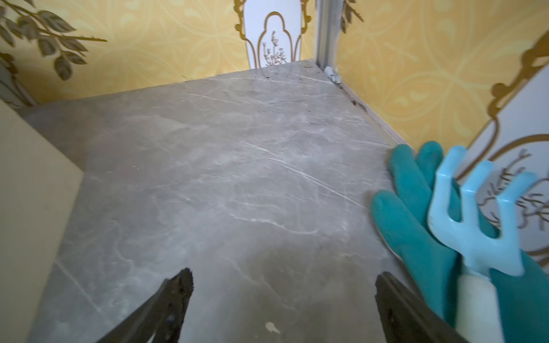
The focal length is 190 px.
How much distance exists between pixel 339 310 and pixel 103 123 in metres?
0.415

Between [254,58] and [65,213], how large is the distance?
41.5 cm

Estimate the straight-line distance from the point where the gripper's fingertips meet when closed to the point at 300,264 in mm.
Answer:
74

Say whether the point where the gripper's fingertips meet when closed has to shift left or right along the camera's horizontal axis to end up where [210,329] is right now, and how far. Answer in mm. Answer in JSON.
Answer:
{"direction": "left", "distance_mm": 51}

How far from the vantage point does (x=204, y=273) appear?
16.2 centimetres

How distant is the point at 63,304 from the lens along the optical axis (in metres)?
0.151

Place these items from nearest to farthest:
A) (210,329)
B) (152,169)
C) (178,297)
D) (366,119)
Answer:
(178,297) → (210,329) → (152,169) → (366,119)

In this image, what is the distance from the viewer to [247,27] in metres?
0.408

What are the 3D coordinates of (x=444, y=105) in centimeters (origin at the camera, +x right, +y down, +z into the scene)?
(21.3, -8.3, 25.1)

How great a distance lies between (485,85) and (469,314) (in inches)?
8.51

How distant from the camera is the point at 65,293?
15.6cm

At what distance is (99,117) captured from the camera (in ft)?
1.084

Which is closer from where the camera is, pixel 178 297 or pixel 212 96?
pixel 178 297

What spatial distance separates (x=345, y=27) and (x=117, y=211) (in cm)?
48.4

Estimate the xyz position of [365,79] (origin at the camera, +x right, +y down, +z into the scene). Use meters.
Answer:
(0.166, -0.172, 0.376)

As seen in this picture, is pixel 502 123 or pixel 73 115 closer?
pixel 502 123

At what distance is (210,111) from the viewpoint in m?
0.326

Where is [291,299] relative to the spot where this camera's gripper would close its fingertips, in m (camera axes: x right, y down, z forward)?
(0.008, 0.038, 0.053)

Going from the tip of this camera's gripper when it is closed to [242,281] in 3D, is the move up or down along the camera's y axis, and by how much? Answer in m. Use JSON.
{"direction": "down", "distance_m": 0.030}

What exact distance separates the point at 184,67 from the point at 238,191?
347 mm

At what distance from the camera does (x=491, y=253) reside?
15.3cm

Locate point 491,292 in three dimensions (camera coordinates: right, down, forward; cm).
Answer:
(13.9, 7.3, 12.8)

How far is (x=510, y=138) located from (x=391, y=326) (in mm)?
236

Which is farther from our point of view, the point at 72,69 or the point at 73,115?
the point at 72,69

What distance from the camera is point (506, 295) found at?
0.441 feet

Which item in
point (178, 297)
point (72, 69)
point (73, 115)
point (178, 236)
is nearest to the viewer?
point (178, 297)

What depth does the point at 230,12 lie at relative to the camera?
383 millimetres
